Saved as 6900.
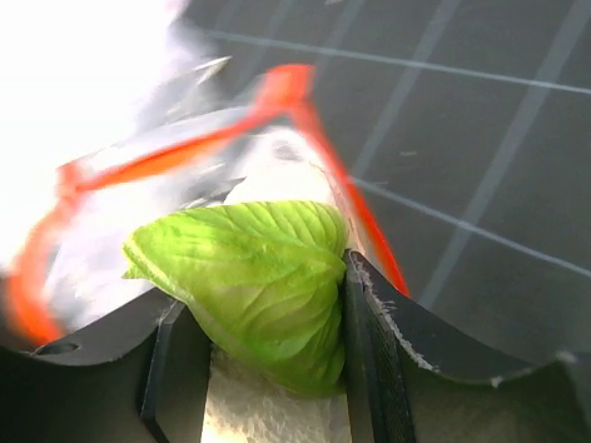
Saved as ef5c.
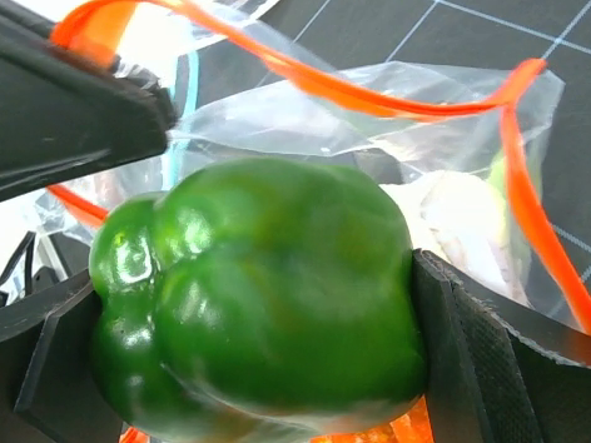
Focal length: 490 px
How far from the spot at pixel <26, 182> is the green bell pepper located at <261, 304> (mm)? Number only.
59

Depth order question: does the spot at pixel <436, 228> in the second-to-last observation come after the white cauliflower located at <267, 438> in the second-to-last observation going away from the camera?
yes

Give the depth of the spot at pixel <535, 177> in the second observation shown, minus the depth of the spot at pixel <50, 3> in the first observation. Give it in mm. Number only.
-327

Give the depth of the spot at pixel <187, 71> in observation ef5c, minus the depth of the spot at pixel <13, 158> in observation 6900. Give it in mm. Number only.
-165

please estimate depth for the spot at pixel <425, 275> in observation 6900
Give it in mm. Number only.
330

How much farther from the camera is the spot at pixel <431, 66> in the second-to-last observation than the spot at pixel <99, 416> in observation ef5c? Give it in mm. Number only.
274

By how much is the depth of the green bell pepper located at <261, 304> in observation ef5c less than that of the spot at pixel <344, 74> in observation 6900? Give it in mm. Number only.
354

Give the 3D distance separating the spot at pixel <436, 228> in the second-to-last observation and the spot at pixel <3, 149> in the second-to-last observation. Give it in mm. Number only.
598

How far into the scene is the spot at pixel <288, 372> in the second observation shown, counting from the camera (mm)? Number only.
88

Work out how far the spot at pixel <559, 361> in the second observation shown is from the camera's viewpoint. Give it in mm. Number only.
72

